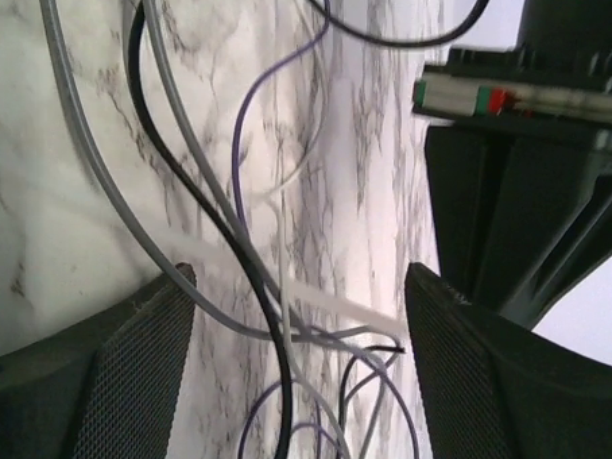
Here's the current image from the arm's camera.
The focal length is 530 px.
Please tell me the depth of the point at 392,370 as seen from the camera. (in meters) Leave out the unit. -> 0.398
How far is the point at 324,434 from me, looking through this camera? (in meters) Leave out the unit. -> 0.266
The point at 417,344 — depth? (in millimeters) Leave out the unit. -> 138
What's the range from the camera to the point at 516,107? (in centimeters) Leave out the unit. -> 14.0
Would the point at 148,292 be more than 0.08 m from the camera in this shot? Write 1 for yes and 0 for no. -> 1
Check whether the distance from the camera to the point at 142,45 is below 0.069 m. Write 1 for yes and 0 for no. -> 0
